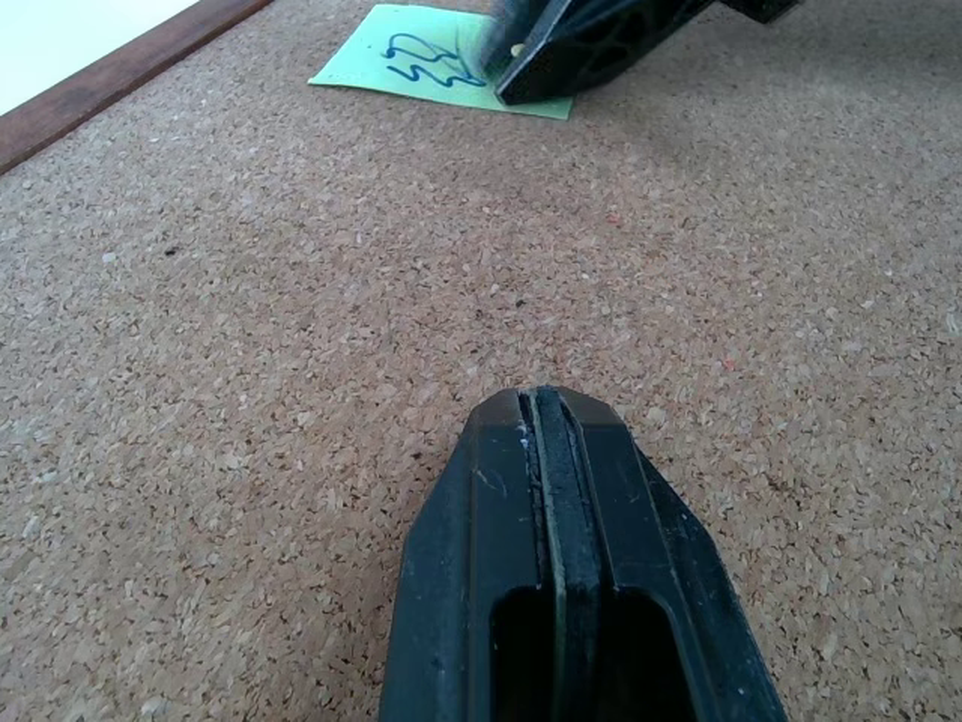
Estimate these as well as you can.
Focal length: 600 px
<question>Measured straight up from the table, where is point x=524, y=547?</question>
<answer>3.3 centimetres</answer>
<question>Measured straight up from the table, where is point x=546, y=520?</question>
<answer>3.1 centimetres</answer>
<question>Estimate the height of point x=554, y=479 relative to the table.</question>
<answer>2.9 centimetres</answer>
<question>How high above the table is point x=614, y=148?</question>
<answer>0.0 centimetres</answer>
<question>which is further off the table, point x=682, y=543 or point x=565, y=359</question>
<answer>Point x=682, y=543</answer>
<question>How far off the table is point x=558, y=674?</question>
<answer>2.5 centimetres</answer>
